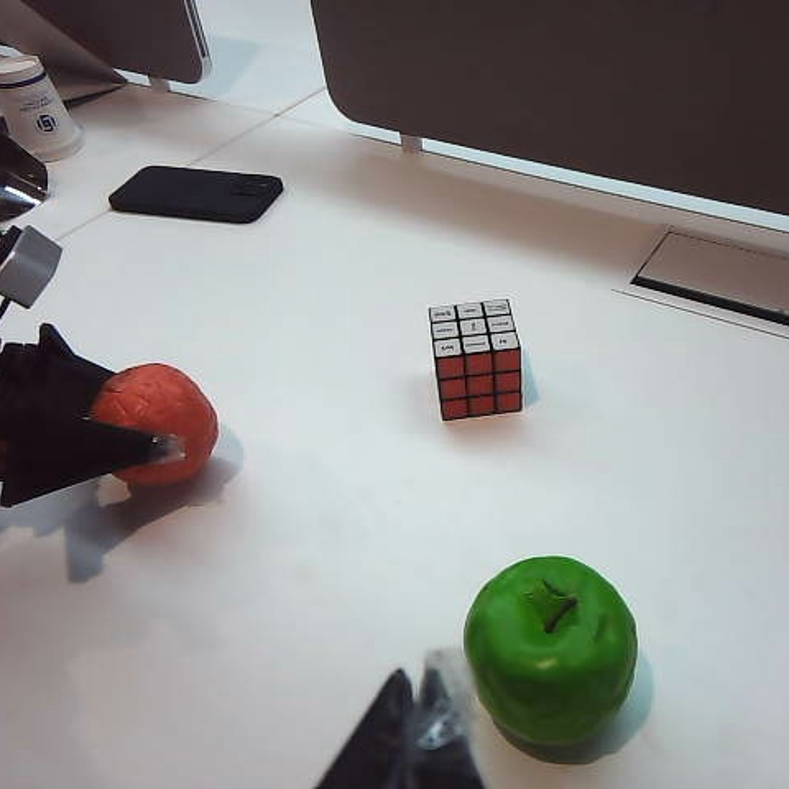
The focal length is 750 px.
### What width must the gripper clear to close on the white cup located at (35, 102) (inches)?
2.5 inches.

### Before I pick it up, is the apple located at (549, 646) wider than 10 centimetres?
Nope.

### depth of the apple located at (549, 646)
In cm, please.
32.5 centimetres.

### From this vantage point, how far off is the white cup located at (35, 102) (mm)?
818 millimetres.

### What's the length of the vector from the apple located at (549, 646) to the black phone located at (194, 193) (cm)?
62.9 centimetres.

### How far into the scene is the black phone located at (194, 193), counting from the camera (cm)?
76.3 centimetres.

